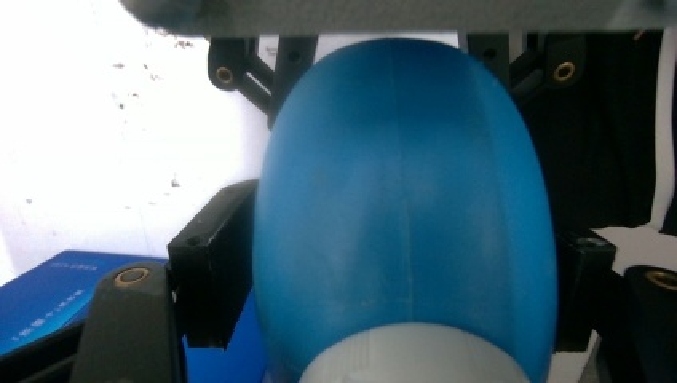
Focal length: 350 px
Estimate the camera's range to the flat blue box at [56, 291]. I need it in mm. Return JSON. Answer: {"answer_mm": 283}
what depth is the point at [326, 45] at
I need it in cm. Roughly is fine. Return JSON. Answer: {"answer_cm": 25}
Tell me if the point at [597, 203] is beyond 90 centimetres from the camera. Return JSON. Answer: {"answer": false}
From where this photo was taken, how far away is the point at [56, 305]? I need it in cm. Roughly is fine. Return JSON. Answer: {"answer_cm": 27}
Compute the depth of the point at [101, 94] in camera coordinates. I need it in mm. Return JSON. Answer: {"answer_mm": 283}
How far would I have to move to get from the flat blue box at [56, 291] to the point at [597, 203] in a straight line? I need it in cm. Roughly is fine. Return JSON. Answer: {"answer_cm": 54}
